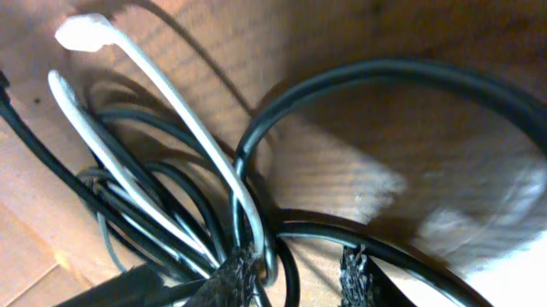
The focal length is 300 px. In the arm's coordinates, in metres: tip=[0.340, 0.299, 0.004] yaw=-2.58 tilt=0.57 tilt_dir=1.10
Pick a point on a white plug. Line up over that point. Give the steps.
White plug: at (86, 31)
Going straight down, the gripper lands at: (311, 240)
Gap right in the image ≈ -0.074 m
Gap up in the image ≈ 0.061 m
Image right, in the arm's axes = (cos(yaw), sin(yaw)) = (cos(-2.58), sin(-2.58)) = (-0.846, -0.533)
Image up, in the arm's axes = (-sin(yaw), cos(yaw)) = (0.533, -0.846)
Move = gap right × image right + gap up × image up = -0.074 × (-0.846, -0.533) + 0.061 × (0.533, -0.846) = (0.095, -0.012) m
Target = tip + move = (0.340, 0.299) + (0.095, -0.012) = (0.435, 0.287) m
Distance to move = √(0.095² + (-0.012)²) = 0.096 m
Lined up already (within 0.02 m)? 0.096 ≥ 0.02, so no
